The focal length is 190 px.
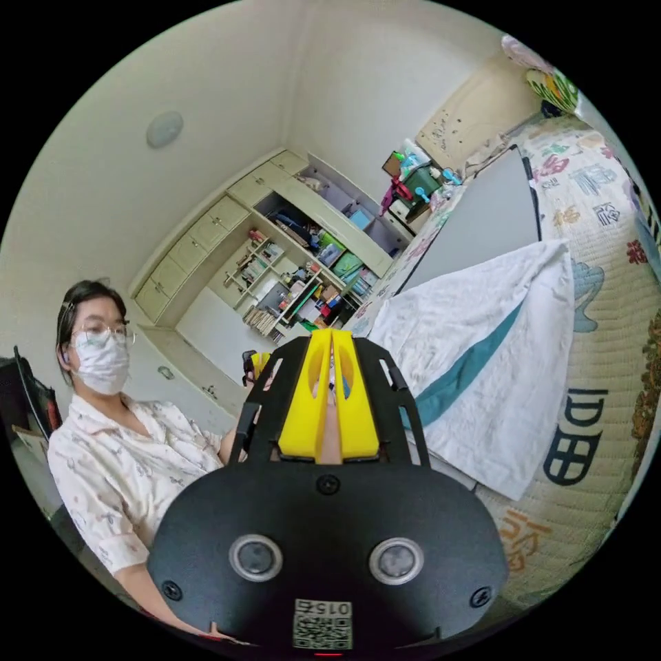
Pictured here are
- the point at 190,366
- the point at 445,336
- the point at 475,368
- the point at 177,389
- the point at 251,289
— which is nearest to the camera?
the point at 475,368

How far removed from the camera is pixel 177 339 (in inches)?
142.97

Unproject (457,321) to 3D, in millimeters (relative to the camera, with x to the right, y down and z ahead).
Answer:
(307, -31, 398)

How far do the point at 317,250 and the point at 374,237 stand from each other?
1.451 meters

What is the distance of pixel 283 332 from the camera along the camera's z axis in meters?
3.705

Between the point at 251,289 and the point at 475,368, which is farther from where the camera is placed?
the point at 251,289

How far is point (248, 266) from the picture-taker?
4.105m

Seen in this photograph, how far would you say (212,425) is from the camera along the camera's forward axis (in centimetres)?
228.4

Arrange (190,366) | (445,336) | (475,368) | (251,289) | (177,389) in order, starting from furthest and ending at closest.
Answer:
1. (251,289)
2. (190,366)
3. (177,389)
4. (445,336)
5. (475,368)

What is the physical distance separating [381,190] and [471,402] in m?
4.319

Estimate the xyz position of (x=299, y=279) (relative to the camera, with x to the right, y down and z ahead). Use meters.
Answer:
(-0.570, -1.139, 3.885)

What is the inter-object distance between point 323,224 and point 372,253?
1.209m

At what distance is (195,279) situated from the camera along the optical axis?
3549 mm

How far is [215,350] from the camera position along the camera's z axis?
405.6 centimetres

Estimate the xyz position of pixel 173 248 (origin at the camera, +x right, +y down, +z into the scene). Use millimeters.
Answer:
(-3332, -1878, 3166)

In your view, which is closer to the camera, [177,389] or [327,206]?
[177,389]

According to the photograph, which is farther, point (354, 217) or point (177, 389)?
point (354, 217)

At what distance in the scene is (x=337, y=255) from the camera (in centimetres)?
385.1

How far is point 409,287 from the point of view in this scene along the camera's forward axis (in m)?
0.849

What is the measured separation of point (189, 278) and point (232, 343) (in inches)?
68.41

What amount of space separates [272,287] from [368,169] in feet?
10.635

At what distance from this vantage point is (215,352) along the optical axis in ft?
13.313

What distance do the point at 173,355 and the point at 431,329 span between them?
13.325 feet
